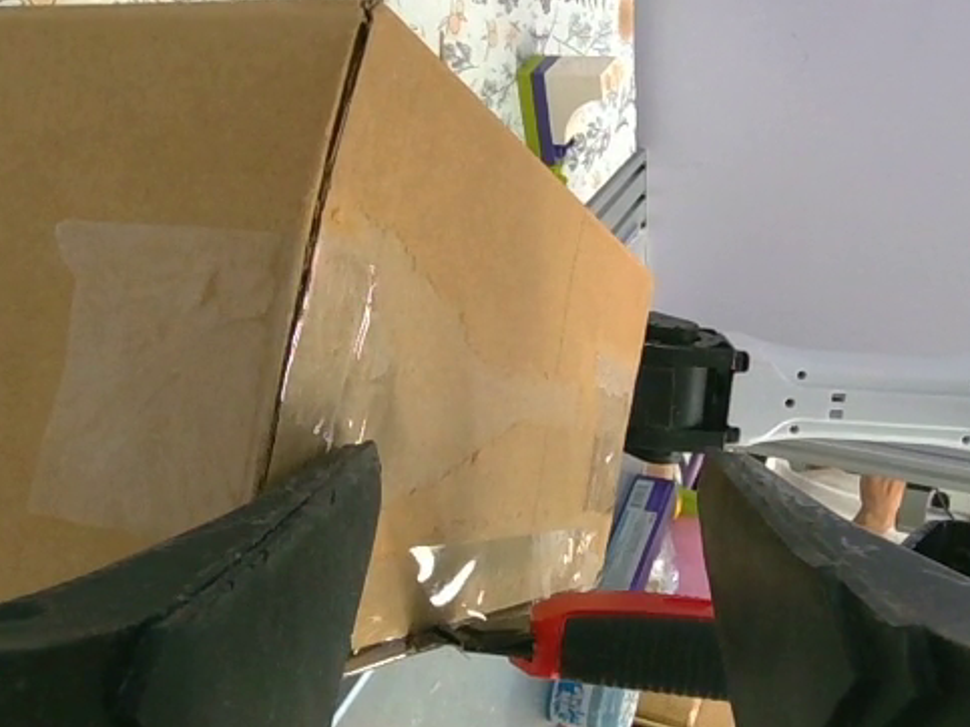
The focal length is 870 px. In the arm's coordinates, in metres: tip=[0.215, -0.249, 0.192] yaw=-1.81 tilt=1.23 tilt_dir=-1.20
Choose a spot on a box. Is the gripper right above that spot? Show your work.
Box: pixel (123, 250)
Spot straight below the gripper: (392, 442)
Error right in the image: about -0.024 m
Error up in the image: about 0.037 m
Image right, in the arm's axes = (cos(yaw), sin(yaw)) = (cos(-1.81), sin(-1.81)) = (-0.237, -0.972)
Image up, in the arm's axes = (-sin(yaw), cos(yaw)) = (0.972, -0.237)
Move = error right * image right + error up * image up = -0.024 * (-0.237, -0.972) + 0.037 * (0.972, -0.237) = (0.042, 0.015) m
Goal = tip + move = (0.215, -0.249) + (0.042, 0.015) = (0.257, -0.234) m
Distance to move = sqrt(0.042^2 + 0.015^2) = 0.045 m
Lined up (within 0.02 m)? 0.045 >= 0.02, so no
